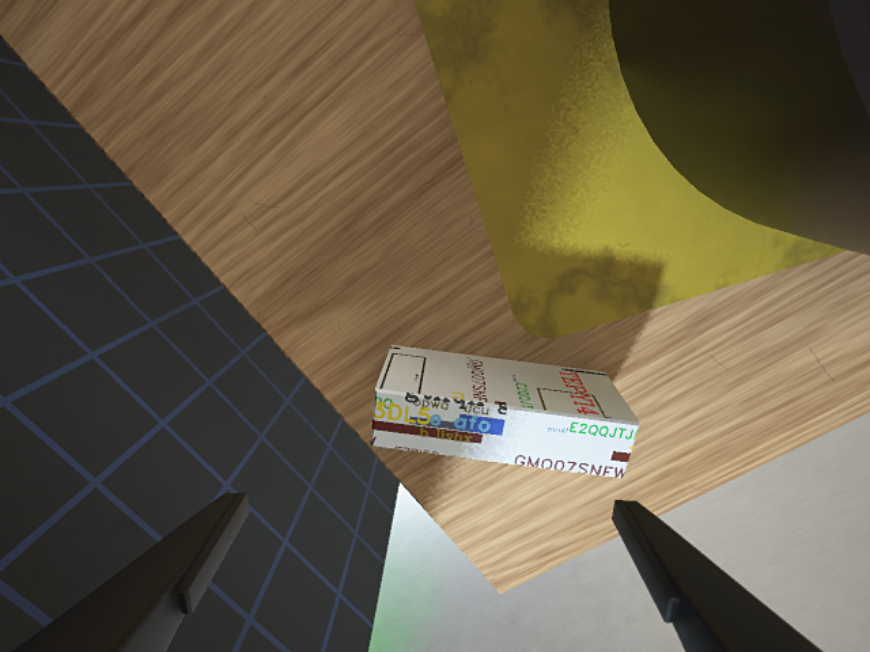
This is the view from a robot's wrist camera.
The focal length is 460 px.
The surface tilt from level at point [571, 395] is 90 degrees.
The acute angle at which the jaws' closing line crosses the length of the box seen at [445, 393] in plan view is 6 degrees.
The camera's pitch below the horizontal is 70 degrees.
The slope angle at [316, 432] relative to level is 90 degrees.
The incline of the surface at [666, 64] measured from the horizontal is 89 degrees.
